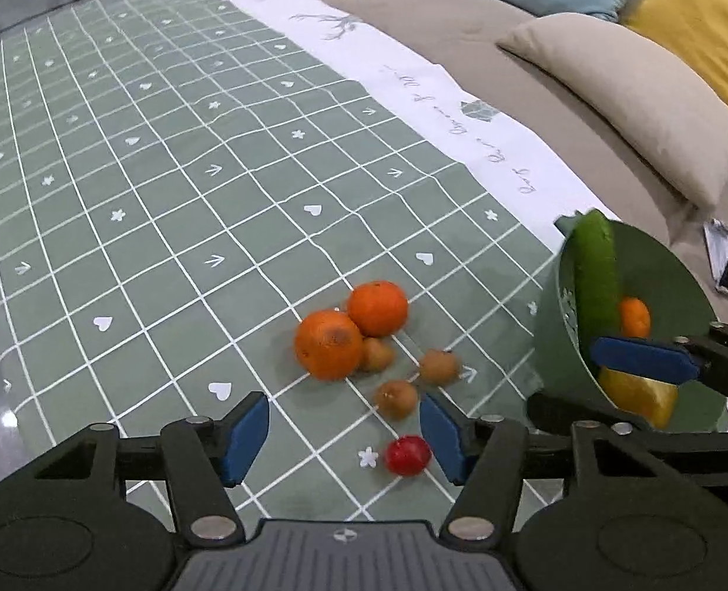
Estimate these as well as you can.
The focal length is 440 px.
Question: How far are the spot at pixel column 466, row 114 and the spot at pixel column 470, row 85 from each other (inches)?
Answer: 3.5 inches

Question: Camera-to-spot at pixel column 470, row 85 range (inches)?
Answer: 22.1 inches

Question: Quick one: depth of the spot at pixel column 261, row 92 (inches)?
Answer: 18.1 inches

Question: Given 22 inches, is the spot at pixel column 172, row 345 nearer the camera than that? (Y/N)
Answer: Y

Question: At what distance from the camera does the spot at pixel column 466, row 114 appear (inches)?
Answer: 20.2 inches

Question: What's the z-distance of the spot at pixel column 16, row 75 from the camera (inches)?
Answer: 16.9 inches

